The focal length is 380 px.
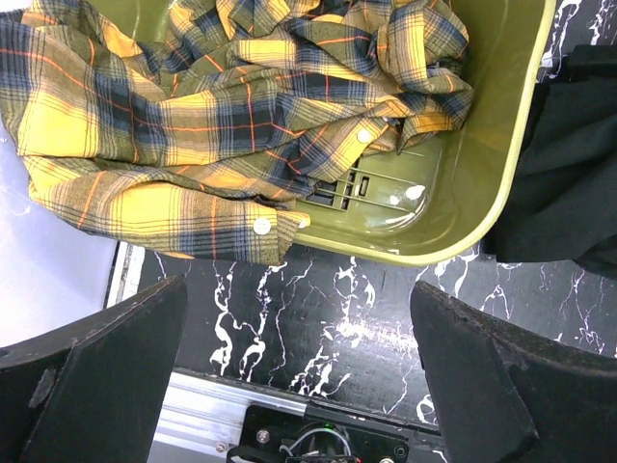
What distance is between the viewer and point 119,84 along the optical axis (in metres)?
0.343

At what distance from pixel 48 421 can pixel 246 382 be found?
1.358ft

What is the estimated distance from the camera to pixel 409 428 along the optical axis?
1.460ft

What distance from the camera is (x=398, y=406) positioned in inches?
17.55

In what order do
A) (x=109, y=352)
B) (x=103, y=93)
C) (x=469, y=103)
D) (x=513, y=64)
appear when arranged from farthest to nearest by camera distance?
(x=469, y=103), (x=103, y=93), (x=513, y=64), (x=109, y=352)

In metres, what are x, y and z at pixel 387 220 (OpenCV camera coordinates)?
(0.096, -0.015, 0.423)

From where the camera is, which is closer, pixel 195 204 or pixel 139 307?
pixel 139 307

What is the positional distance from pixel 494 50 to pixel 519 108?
9.9cm

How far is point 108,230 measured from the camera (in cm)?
26.9

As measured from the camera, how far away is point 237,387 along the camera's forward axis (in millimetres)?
455

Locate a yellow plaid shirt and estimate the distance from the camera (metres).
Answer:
[193, 125], 0.395 metres

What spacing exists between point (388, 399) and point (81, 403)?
42.9 cm

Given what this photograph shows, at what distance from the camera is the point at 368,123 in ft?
1.264

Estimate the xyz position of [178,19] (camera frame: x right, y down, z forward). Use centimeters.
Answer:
(-13.5, -23.6, 41.2)

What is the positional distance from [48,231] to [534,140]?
1.684 feet

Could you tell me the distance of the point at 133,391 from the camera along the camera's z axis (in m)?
0.102

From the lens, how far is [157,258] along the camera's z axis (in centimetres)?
46.1

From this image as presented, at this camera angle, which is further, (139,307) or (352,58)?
(352,58)
